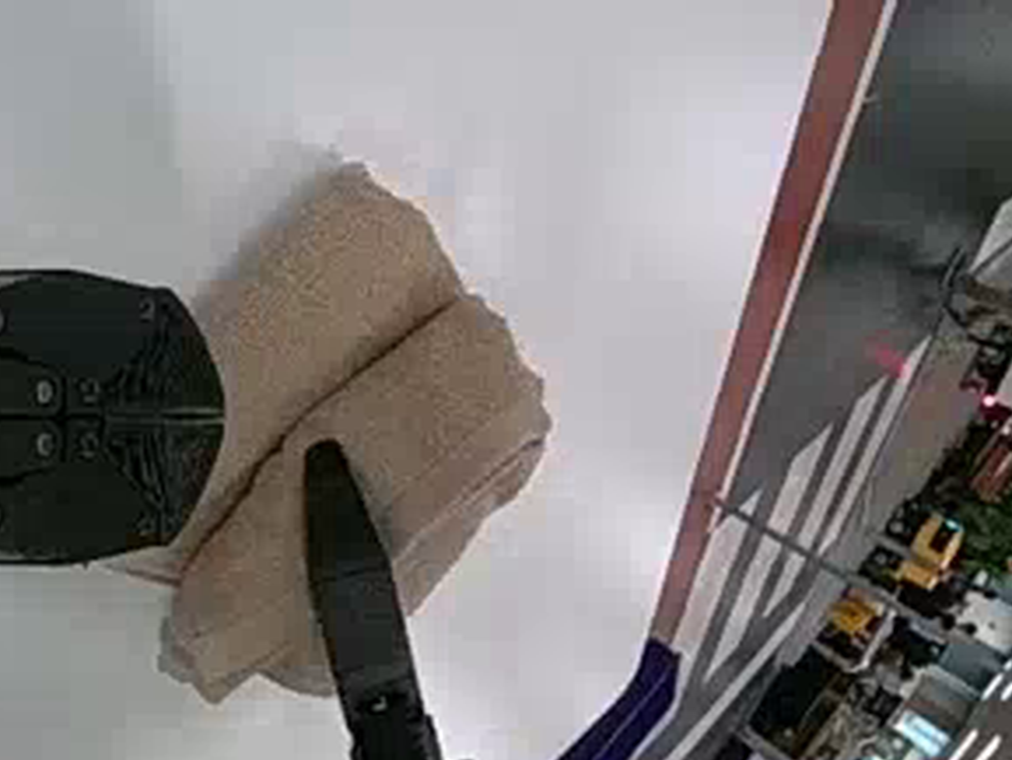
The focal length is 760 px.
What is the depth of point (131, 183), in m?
0.223
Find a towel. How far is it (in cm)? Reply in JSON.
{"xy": [348, 295], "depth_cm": 27.6}
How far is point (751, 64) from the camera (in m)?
0.448
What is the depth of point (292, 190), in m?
0.263
